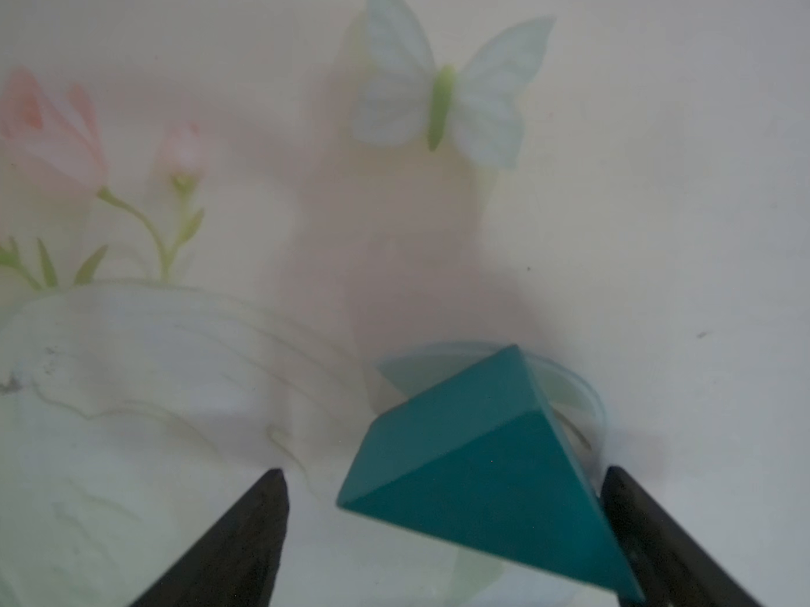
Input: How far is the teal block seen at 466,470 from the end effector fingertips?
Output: About 3.0cm.
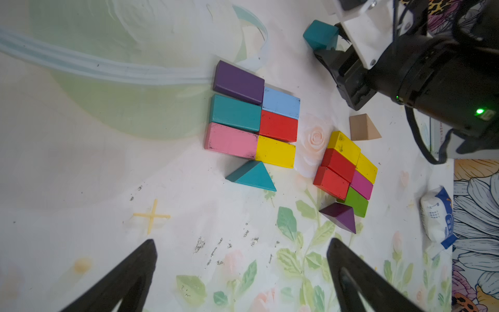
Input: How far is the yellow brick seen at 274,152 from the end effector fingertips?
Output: About 14.2cm.
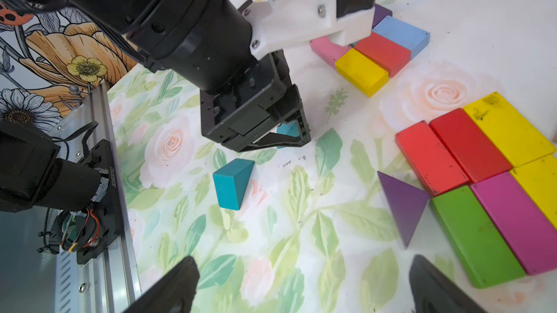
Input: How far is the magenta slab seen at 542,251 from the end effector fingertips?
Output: About 16.2cm.
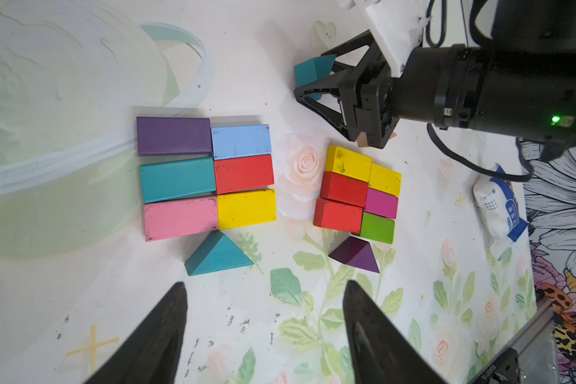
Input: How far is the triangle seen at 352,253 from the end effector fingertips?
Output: About 21.8cm.
